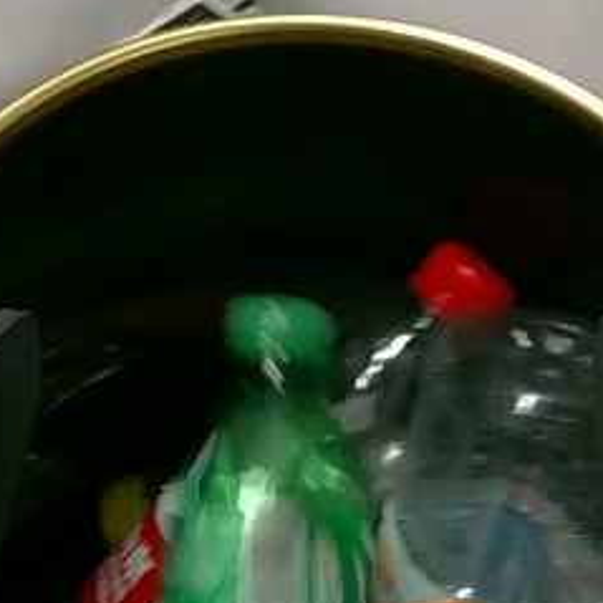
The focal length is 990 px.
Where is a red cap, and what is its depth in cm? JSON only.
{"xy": [452, 281], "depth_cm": 32.4}
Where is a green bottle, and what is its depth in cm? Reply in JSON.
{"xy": [268, 576], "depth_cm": 24.6}
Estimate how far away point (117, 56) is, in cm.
27.2
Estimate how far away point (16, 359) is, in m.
0.14
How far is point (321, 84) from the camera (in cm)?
30.4
